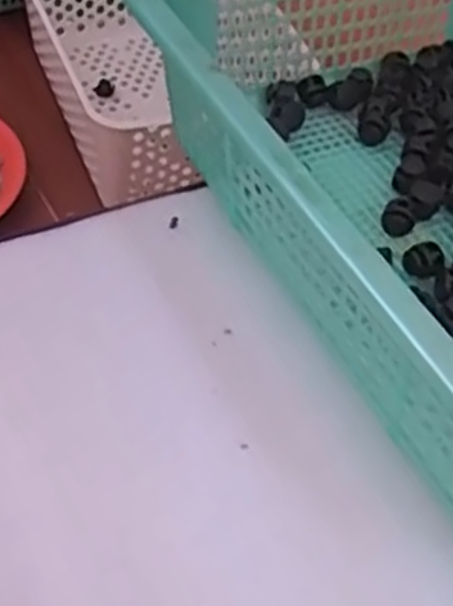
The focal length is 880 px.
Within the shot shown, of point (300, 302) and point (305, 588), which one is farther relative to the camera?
point (300, 302)

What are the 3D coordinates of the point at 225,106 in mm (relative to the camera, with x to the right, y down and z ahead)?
(-1, -80, 363)

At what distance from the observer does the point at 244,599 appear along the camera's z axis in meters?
0.34

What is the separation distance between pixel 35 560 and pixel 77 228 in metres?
0.17

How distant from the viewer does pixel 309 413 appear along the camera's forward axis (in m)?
0.39

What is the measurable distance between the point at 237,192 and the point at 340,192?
7.7 cm

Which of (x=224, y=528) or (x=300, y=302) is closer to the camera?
(x=224, y=528)

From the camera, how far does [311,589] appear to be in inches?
13.51

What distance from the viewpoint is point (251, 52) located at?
512 millimetres

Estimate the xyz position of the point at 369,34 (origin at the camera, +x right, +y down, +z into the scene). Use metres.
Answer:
(0.087, -0.165, 0.556)

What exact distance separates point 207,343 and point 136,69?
1.951ft

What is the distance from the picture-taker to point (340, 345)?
391mm

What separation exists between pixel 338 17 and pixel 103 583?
357 millimetres

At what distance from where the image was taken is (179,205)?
1.535ft

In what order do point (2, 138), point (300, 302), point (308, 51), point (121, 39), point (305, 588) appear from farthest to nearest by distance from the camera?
1. point (121, 39)
2. point (2, 138)
3. point (308, 51)
4. point (300, 302)
5. point (305, 588)

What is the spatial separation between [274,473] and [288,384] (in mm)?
44

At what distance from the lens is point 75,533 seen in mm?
368

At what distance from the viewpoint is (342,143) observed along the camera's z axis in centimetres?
51.3

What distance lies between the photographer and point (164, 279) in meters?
0.43

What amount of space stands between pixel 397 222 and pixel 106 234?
0.483ft

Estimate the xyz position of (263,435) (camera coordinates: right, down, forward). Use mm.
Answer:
(16, 58, 383)

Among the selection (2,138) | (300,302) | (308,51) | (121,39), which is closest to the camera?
(300,302)

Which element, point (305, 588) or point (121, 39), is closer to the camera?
point (305, 588)
